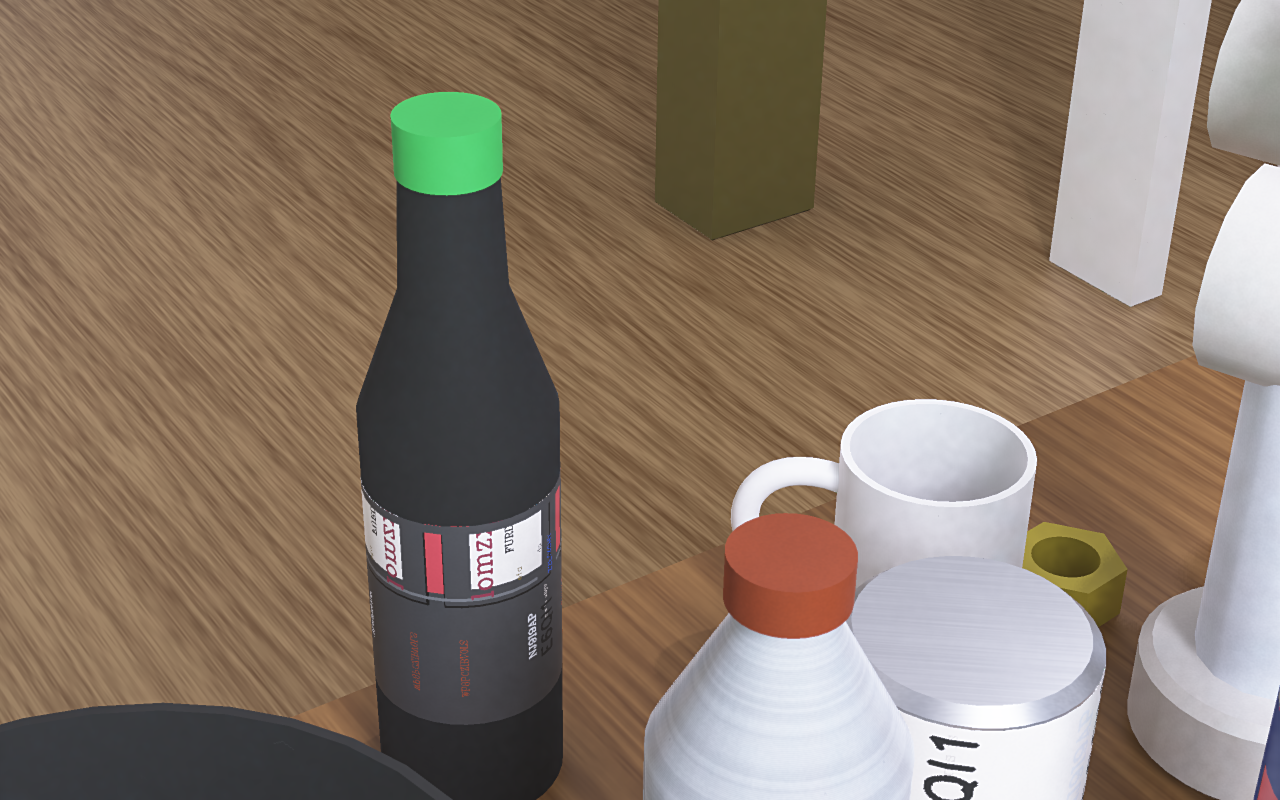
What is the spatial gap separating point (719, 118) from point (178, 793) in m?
1.740

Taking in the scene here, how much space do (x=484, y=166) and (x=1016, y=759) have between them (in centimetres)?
21.2

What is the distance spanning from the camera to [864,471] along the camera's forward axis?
72.7 cm

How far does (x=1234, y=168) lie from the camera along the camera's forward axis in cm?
247.2

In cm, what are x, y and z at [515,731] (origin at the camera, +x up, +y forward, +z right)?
(-10.4, 63.7, -3.9)

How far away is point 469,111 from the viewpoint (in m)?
0.555

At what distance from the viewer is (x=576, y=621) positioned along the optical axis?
0.738 m

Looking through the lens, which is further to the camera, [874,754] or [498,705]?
[498,705]

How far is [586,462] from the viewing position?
6.278ft

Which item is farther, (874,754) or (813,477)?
(813,477)

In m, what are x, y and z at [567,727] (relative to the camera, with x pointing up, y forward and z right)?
(-0.111, 0.689, -0.024)

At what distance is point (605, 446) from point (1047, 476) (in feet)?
3.719

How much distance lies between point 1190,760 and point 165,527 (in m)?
1.305

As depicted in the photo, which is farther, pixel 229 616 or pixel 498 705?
pixel 229 616

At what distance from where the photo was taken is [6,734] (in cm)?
51.4

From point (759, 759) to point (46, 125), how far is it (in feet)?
7.379

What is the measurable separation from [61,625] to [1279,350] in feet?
4.299

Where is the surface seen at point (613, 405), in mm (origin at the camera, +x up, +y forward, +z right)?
(-5, 1999, -26)

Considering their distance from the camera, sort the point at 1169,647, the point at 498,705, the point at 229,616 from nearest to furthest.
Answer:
the point at 498,705, the point at 1169,647, the point at 229,616

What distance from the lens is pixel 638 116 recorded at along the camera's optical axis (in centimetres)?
257.9

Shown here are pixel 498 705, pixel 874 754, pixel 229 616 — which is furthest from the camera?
pixel 229 616

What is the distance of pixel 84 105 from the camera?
258.7cm

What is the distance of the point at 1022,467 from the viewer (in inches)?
27.73
